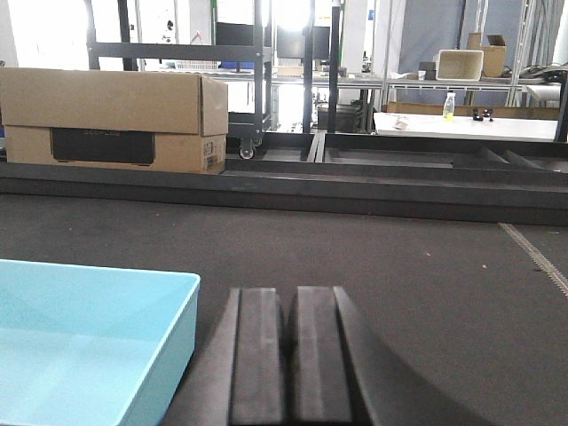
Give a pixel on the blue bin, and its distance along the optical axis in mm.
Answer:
[84,341], 566 mm

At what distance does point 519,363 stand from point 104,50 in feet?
5.21

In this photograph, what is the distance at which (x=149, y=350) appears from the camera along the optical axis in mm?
550

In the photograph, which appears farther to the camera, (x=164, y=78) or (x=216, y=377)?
(x=164, y=78)

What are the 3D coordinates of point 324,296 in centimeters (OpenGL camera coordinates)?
(1.0, -2.3, -10.3)

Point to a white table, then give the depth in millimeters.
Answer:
[470, 127], 2104 millimeters

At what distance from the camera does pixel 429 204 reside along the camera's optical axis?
0.95 m

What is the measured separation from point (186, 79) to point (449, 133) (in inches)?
53.89

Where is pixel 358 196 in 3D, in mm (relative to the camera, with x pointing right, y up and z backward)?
(167, 5, -950)

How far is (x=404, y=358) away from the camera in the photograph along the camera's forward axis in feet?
1.80

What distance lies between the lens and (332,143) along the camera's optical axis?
72.35 inches

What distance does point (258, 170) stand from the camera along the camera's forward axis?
1.29m

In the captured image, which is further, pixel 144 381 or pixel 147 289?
pixel 147 289

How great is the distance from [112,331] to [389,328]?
36.7cm

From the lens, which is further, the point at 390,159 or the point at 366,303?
the point at 390,159

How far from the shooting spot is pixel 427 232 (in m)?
0.90

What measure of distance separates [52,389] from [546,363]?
0.58 meters

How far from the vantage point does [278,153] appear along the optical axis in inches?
70.69

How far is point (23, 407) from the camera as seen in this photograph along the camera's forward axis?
0.47m
